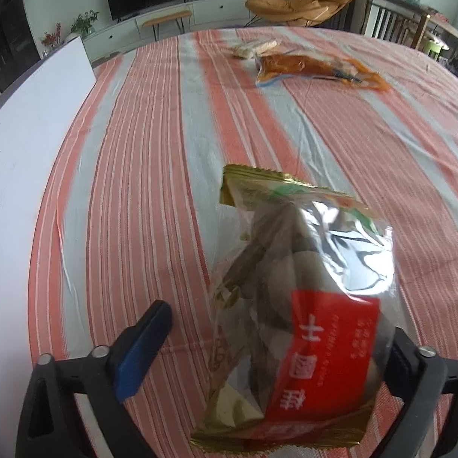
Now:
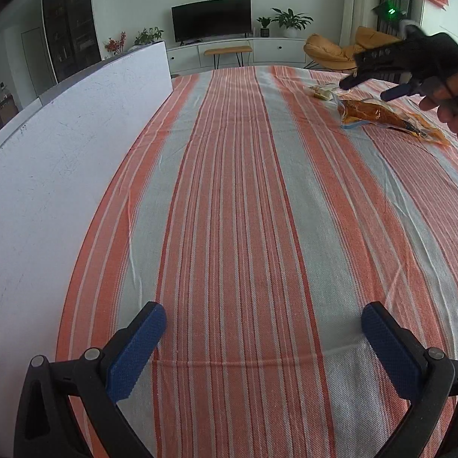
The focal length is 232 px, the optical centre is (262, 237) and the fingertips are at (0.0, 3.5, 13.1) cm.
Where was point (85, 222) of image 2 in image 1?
[28, 243]
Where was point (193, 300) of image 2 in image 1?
[113, 298]
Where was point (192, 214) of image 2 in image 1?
[106, 213]
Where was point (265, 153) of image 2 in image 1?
[172, 132]
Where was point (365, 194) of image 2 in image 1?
[274, 158]
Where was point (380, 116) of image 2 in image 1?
[304, 67]
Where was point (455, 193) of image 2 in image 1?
[392, 142]
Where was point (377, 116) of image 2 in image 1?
[301, 68]
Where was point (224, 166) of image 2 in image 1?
[133, 156]
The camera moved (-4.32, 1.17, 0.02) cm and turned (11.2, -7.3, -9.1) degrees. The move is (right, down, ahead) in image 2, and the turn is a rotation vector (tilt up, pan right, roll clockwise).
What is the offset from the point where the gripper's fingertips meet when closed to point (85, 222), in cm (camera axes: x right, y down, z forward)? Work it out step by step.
Match in image 1: (28, 243)
Lens distortion: too large to triangulate
Depth by eye ≈ 14.0 cm
Right of the camera ≈ -13.7 cm
Down from the camera ≈ -1.2 cm
Offset = (right, down, depth) - fingertips = (-13.7, -1.2, 14.0) - (0.0, 3.5, 13.1) = (-13.7, -4.7, 0.9) cm
Between the fingers? no
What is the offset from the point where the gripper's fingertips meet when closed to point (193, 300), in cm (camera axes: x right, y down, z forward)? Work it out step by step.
Match in image 1: (113, 298)
Lens distortion: too large to triangulate
Depth by eye ≈ 11.5 cm
Right of the camera ≈ -3.7 cm
Down from the camera ≈ 3.3 cm
Offset = (right, down, depth) - fingertips = (-3.7, 3.3, 11.5) - (0.0, 3.5, 13.1) = (-3.7, -0.2, -1.6) cm
Between the fingers? maybe
